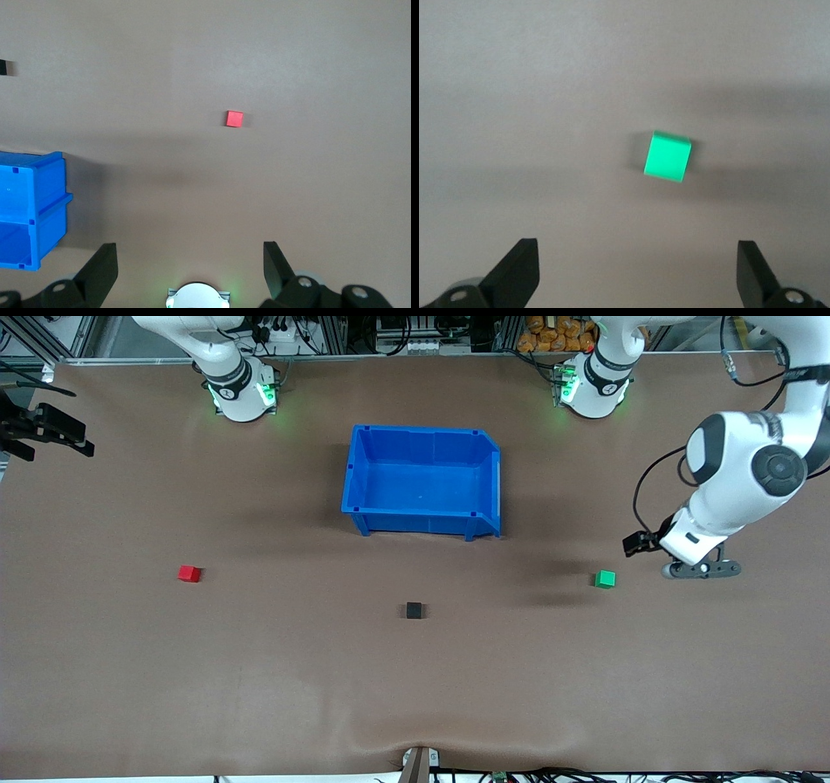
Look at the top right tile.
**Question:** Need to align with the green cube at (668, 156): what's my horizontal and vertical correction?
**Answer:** 17 mm right / 31 mm up

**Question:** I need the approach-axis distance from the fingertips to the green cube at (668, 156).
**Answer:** 131 mm

